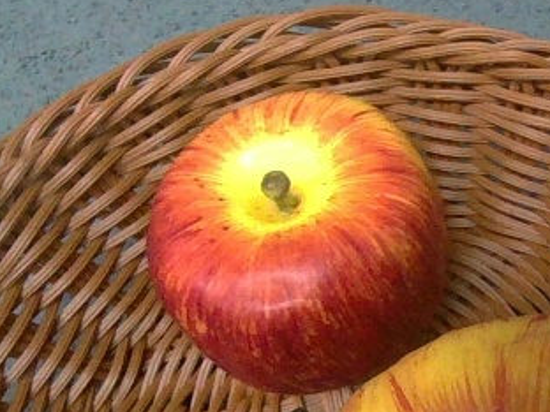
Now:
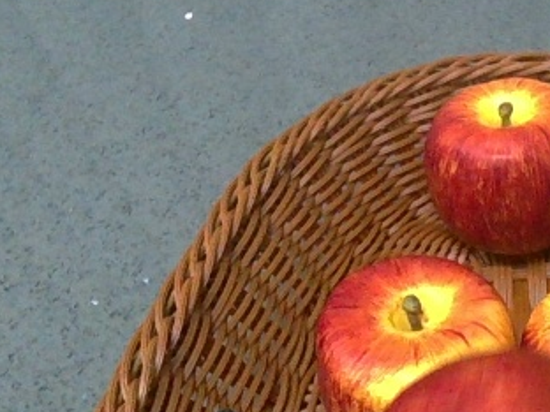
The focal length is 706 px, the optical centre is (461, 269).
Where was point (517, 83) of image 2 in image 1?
[291, 112]
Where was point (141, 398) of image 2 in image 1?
out of view
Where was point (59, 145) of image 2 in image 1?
out of view
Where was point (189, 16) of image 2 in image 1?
out of view
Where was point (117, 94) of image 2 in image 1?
out of view
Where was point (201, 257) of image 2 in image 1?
out of view
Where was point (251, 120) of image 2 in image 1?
out of view
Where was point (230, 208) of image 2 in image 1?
out of view
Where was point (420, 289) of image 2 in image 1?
out of view
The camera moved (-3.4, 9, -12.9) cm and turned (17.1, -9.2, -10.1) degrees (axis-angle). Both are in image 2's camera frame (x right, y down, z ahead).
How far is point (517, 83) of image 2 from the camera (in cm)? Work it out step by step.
Match in image 1: (291, 112)
Lens distortion: small
With the camera's turn undone = (291, 112) rotated by (-17.1, 9.2, 10.1) degrees = (421, 310)
Disparity in y = 310 - 83 = 227 px
Pixels from centre = 310 - 269 = 41 px
Depth = (focal length · move down - pixels from centre · move ahead) / disparity = (706 · 9 - 41 · (-12.9)) / 227 = (6354 - (-528.9)) / 227 = 6882.9 / 227 = 30.3 cm
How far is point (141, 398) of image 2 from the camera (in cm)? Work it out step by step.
Match in image 1: out of view, so can't triangulate
Depth ≈ 21.8 cm
